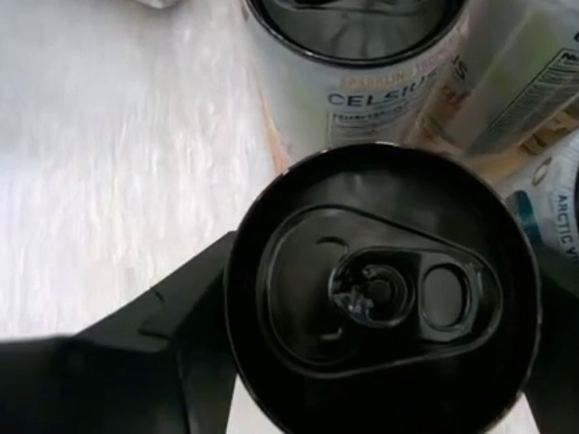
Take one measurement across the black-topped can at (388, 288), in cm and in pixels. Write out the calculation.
Real span ≈ 5.3 cm
Edge pixels: (226, 288), (537, 288)
Span in the image = 537 - 226 = 311 px
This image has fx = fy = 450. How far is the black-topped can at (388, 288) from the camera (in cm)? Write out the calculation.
Depth = focal length * real span / span in the image = 450 * 5.3 / 311 = 7.7 cm
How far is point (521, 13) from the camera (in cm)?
12.2
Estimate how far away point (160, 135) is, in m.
0.303
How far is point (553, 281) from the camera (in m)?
0.078
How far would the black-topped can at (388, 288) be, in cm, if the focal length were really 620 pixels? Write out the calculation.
Depth = focal length * real span / span in the image = 620 * 5.3 / 311 = 10.6 cm
